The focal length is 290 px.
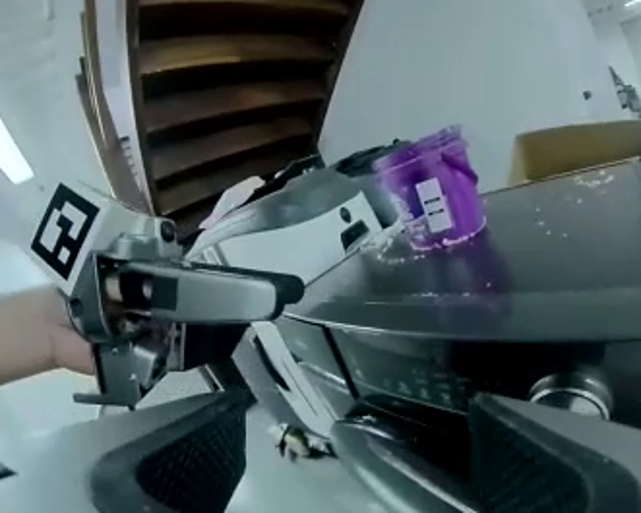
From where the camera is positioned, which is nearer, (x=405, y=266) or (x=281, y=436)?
(x=405, y=266)

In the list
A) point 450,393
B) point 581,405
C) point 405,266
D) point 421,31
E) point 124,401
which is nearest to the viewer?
point 581,405

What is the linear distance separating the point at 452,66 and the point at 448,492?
1.65m

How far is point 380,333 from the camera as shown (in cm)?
29.1

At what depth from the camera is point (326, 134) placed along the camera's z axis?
1978mm

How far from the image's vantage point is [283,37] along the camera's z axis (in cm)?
136.1

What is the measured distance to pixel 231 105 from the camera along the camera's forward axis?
141.9cm

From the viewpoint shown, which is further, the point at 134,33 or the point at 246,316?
the point at 134,33

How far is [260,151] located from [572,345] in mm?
2068

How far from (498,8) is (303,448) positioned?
7.213 feet

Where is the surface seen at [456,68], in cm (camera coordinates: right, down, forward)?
(65.3, -94.9, 121.7)

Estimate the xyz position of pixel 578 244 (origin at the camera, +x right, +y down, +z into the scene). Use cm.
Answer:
(27.3, -1.3, 24.2)

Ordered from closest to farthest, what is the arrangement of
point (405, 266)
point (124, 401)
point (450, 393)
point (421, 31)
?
point (124, 401), point (450, 393), point (405, 266), point (421, 31)

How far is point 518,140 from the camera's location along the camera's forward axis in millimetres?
835

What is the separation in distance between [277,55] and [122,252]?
1.57 metres

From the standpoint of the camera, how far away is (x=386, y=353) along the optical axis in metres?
0.30

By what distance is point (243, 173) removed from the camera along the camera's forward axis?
189.8cm

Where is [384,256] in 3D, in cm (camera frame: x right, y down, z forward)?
(11.9, 0.0, 53.8)

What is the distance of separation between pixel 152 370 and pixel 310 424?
3.146 ft

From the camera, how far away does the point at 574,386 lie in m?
0.15

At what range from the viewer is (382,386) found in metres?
0.33

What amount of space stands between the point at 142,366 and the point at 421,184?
0.40 meters

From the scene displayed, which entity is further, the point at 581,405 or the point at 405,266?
the point at 405,266
